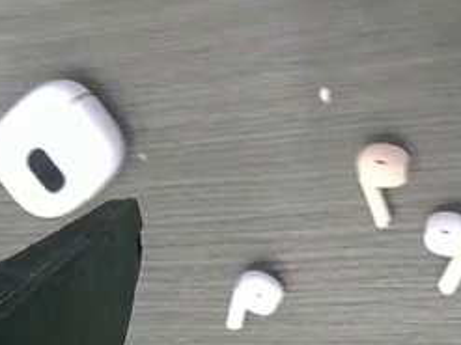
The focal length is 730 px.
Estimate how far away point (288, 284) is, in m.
0.281
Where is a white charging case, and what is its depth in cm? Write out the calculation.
Pixel: (56, 146)
Endpoints: (8, 189), (104, 109)
Apparent span = sqrt((104 - 8)**2 + (189 - 109)**2) = 125 px
Actual span ~ 5.0 cm
Depth = focal length * actual span / apparent span = 730 * 5.0 / 125 = 29.2 cm
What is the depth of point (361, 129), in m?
0.256
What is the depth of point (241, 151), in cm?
27.2
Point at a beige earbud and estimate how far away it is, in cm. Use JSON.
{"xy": [379, 161], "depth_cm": 24.7}
